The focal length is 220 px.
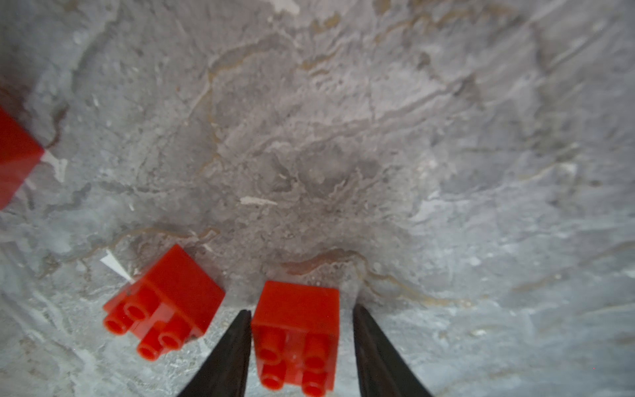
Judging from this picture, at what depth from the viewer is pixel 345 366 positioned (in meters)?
0.115

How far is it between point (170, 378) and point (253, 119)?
171mm

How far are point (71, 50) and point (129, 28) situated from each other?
0.076 ft

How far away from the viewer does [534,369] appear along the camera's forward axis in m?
0.097

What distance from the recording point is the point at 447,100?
61 millimetres

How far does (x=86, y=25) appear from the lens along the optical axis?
2.61 inches

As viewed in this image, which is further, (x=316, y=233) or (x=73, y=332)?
(x=73, y=332)

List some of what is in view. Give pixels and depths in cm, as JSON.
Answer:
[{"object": "red brick", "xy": [295, 330], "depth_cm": 7.7}]

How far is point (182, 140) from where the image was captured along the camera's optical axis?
0.252 feet

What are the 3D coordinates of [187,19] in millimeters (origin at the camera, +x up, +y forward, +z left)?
(46, 62, 33)

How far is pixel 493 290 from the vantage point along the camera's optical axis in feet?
0.275

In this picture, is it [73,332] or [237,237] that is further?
[73,332]

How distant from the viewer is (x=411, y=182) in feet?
0.236

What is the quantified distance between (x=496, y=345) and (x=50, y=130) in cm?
19.6

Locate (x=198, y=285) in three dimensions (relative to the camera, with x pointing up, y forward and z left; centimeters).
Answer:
(-3.6, 9.5, 4.6)

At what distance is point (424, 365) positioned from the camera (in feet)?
0.349

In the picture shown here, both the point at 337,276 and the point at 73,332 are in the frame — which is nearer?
the point at 337,276
